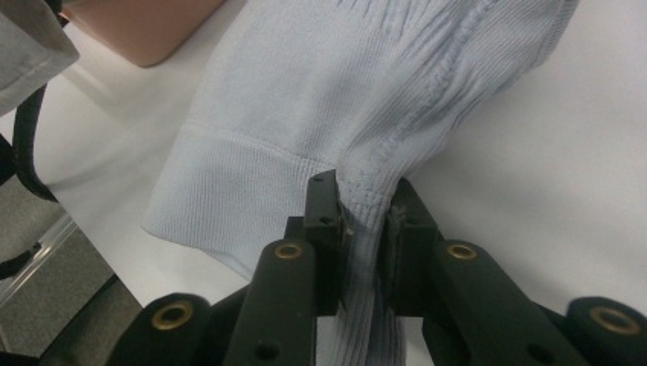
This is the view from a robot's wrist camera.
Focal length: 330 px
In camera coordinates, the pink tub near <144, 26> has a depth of 27.2 centimeters.
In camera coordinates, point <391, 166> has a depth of 9.1 centimeters.
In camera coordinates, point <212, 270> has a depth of 19.9 centimeters.
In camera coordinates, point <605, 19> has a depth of 19.4 centimeters.
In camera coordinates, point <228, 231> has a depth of 14.2 centimeters.
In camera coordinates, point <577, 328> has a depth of 5.4 centimeters.
